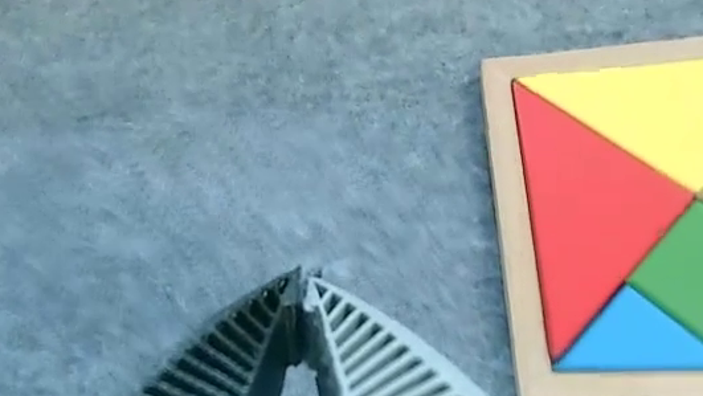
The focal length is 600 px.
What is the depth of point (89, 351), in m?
0.21
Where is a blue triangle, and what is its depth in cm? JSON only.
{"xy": [632, 335], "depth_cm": 17.4}
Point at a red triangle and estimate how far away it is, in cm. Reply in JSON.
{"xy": [603, 207], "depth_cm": 18.9}
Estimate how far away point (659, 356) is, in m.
0.17
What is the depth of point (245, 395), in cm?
9.2
